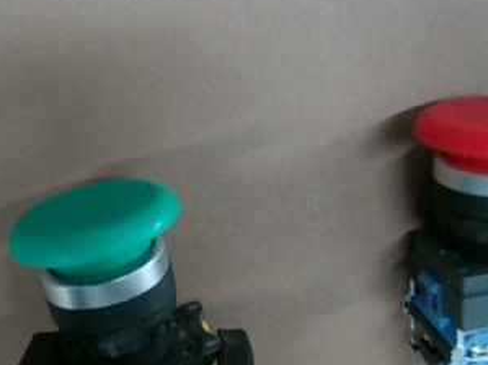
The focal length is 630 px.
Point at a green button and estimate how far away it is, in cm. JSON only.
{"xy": [87, 233], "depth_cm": 13.3}
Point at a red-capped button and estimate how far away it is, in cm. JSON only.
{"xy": [487, 132], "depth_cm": 15.1}
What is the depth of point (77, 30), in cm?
15.6
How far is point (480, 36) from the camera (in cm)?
16.9
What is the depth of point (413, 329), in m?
0.182
